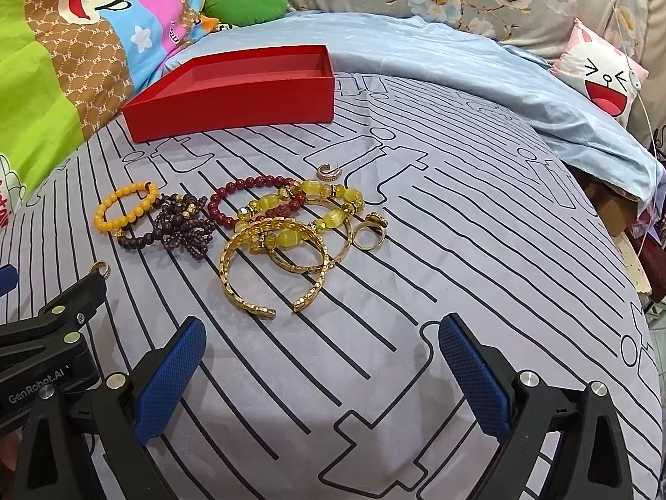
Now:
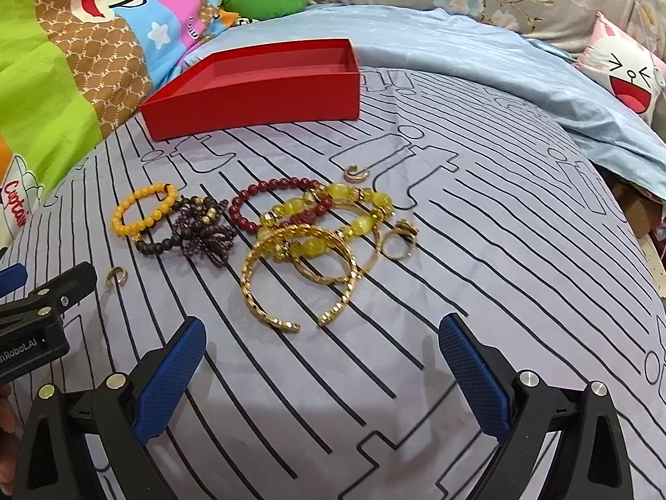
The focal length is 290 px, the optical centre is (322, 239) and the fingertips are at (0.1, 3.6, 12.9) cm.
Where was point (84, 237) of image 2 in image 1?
[67, 234]
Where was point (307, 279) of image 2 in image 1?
[282, 268]
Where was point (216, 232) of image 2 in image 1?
[196, 227]
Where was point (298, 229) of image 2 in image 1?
[274, 221]
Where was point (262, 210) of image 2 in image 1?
[239, 205]
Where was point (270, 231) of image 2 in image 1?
[247, 224]
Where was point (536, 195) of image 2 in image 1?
[505, 191]
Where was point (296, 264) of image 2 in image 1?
[272, 255]
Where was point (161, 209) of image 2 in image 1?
[142, 205]
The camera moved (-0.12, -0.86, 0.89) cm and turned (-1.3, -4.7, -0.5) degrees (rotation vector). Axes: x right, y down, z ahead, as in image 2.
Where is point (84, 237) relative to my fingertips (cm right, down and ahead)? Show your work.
Same point in image 1: (67, 234)
Lens distortion: too large to triangulate
Depth ≈ 19.0 cm
Right of the camera ≈ -20.8 cm
Down from the camera ≈ -0.2 cm
Offset = (right, down, depth) - fingertips = (-20.8, -0.2, 19.0) - (0.1, 3.6, 12.9) = (-20.9, -3.8, 6.1) cm
If I closed now, would that point be between the fingertips? no
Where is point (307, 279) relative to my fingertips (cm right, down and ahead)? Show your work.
Same point in image 1: (282, 268)
Lens distortion: small
Corrected for the turn = (282, 268) rotated by (1.3, 4.7, 0.5) degrees = (306, 261)
Disparity in y = 261 - 279 = -18 px
Pixels from centre = 261 - 239 = 22 px
Depth = (focal length · move down - pixels from centre · move ahead) / disparity = (290 · (-0.86) - 22 · 0.89) / (-18) = (-249.4 - 19.58) / (-18) = -268.98 / (-18) = 14.9 cm
Right of the camera = (x - centre x) · depth / focal length = (307 - 322) · 14.9 / 290 = -0.8 cm
Down from the camera = (y - centre y) · depth / focal length = (279 - 239) · 14.9 / 290 = 2.1 cm
Offset = (right, down, depth) - fingertips = (-0.8, 2.1, 14.9) - (0.1, 3.6, 12.9) = (-0.9, -1.5, 2.0) cm
If I closed now, would that point be between the fingertips? no
